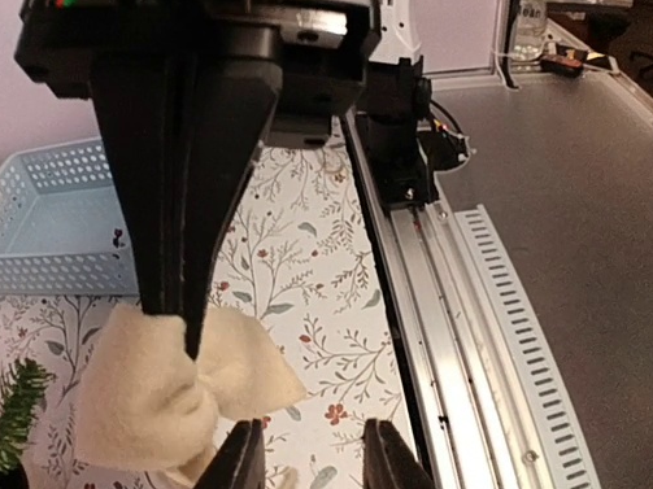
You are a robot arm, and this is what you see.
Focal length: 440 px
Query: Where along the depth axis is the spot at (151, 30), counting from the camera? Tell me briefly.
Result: Looking through the camera, the spot at (151, 30) is about 9.1 cm away.
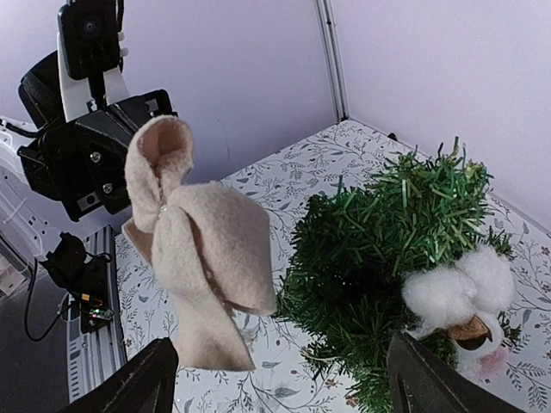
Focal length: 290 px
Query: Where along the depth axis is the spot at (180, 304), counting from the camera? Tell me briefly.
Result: Looking through the camera, the spot at (180, 304) is about 10.2 cm away.
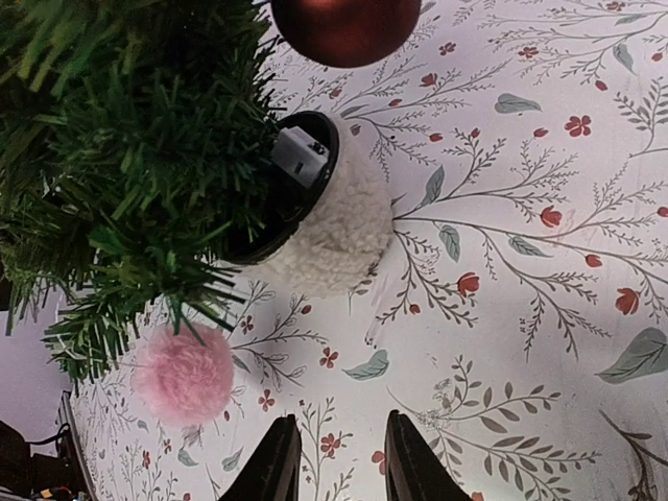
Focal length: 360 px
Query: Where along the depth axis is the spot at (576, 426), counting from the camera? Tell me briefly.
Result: Looking through the camera, the spot at (576, 426) is about 10.6 cm away.
